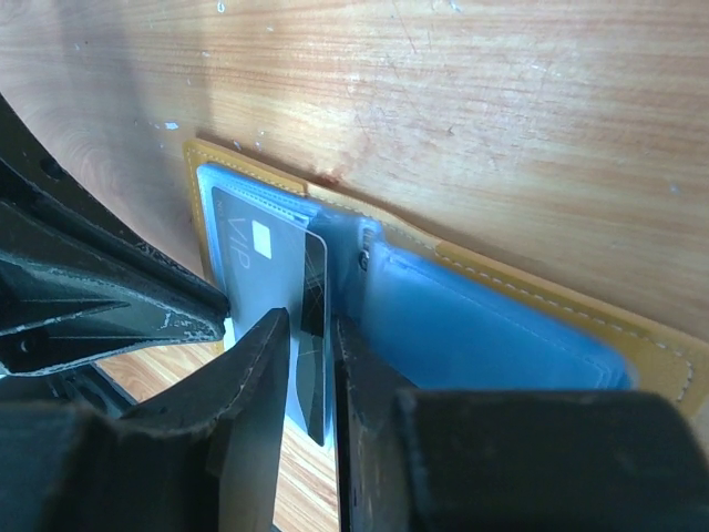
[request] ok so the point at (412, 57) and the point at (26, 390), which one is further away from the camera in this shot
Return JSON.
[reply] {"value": "point at (26, 390)"}
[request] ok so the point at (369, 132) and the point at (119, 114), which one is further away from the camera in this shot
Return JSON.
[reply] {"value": "point at (119, 114)"}
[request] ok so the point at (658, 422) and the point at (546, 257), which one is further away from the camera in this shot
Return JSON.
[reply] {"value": "point at (546, 257)"}
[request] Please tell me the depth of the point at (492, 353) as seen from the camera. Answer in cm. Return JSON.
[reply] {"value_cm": 11.7}
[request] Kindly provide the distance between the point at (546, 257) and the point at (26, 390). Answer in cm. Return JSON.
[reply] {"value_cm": 48.0}
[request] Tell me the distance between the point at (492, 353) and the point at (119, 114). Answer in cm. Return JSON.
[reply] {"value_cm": 17.7}
